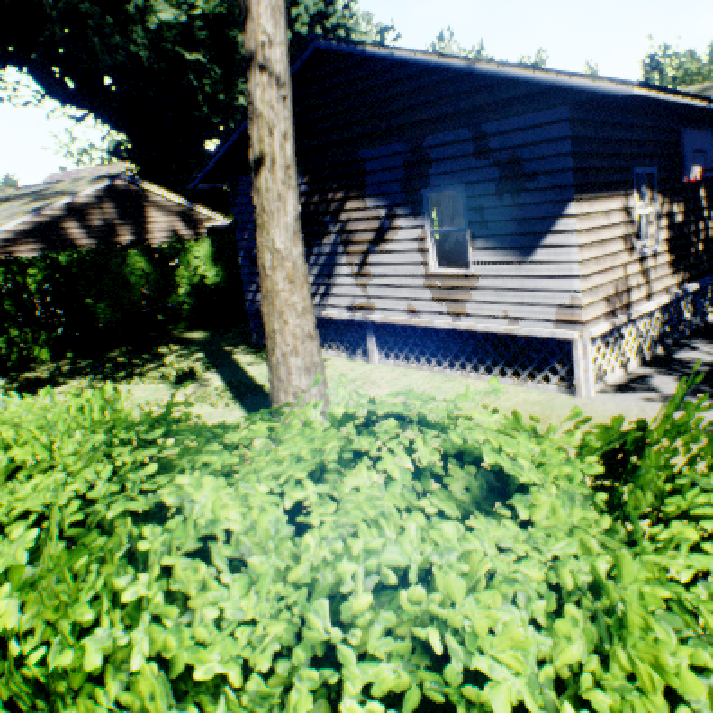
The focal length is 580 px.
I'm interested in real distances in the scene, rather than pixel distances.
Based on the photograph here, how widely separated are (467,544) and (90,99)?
30.9 meters

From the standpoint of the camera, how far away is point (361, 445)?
2.36 metres

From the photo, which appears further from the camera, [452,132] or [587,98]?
[452,132]

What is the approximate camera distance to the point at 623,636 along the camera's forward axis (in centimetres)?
135

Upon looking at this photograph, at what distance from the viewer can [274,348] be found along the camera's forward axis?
8.39m

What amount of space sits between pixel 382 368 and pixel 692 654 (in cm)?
1100

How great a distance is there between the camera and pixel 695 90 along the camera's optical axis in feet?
59.1

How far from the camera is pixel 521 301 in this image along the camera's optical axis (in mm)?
9242

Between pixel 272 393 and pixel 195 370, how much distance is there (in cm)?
600

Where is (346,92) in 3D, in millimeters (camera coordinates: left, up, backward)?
(189, 5360, -11226)

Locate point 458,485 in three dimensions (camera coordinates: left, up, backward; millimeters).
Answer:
(-445, -534, -2496)

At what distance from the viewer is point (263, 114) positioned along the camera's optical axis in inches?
303

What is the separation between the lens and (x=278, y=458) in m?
2.76

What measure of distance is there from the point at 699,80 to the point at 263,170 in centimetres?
7789

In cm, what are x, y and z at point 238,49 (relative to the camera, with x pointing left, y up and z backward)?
(539, 1425, -2606)

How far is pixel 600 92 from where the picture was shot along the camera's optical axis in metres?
6.78

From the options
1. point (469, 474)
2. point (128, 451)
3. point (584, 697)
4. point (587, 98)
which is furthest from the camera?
point (587, 98)

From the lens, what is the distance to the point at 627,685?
1318 millimetres

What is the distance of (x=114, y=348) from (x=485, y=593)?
18432 mm

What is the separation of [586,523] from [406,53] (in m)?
8.92

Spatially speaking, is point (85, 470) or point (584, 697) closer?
point (584, 697)

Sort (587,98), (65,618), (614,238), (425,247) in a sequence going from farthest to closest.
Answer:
(425,247) > (614,238) > (587,98) > (65,618)

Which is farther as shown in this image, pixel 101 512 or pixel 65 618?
pixel 101 512
